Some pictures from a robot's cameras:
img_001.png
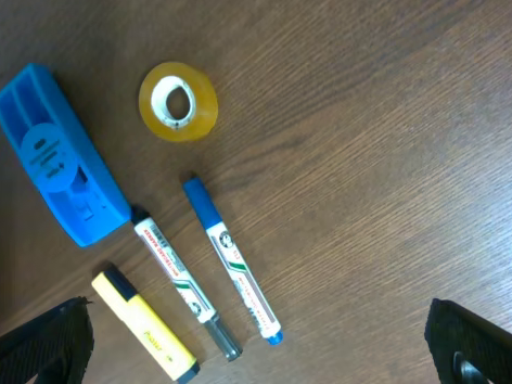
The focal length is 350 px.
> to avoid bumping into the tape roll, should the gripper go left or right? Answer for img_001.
right
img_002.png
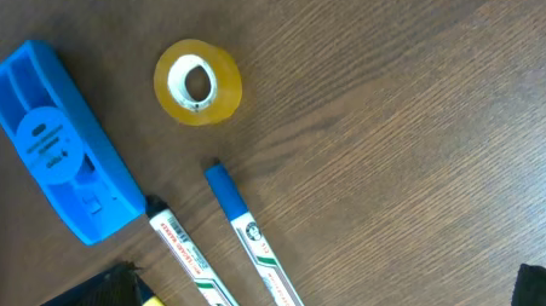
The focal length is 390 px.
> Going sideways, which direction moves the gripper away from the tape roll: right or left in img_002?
right
